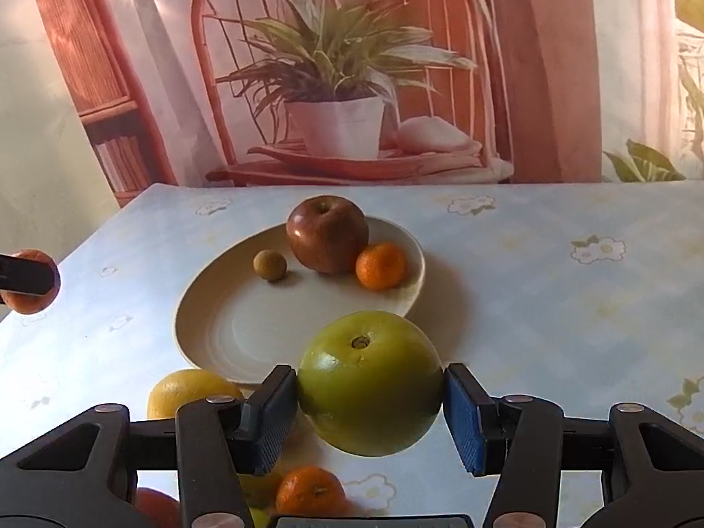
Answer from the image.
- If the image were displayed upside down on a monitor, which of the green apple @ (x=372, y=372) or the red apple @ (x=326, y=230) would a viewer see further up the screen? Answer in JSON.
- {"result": "the green apple"}
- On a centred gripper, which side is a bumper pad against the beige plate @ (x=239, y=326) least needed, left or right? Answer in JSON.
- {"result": "right"}
